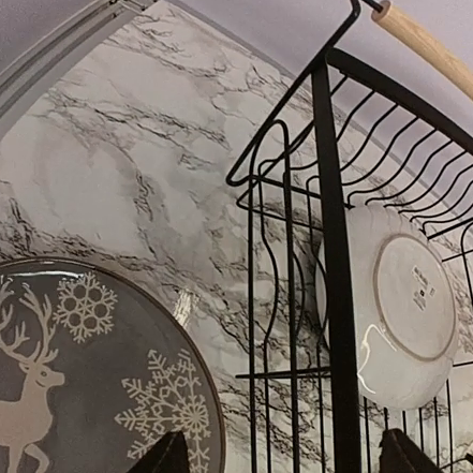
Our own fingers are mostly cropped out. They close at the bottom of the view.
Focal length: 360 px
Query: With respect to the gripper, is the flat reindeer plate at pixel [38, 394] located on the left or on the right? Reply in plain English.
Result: Measured against the claw, the flat reindeer plate at pixel [38, 394] lies left.
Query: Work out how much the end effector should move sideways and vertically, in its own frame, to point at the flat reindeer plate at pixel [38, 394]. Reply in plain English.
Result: The sideways and vertical offset from the gripper's axis to the flat reindeer plate at pixel [38, 394] is 156 mm left and 66 mm down.
